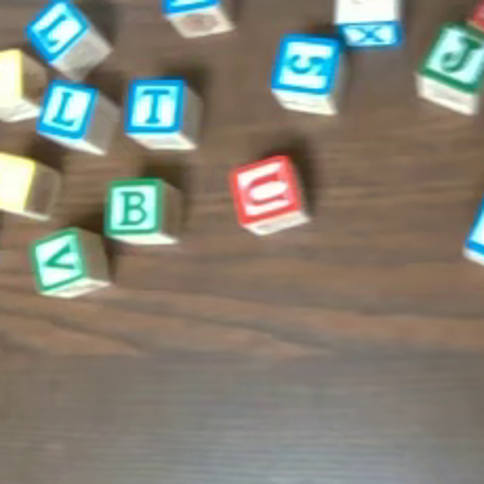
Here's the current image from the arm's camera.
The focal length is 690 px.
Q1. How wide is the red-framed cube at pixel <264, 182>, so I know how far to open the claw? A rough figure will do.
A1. 0.04m

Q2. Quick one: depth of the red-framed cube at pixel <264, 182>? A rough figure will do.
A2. 0.34m

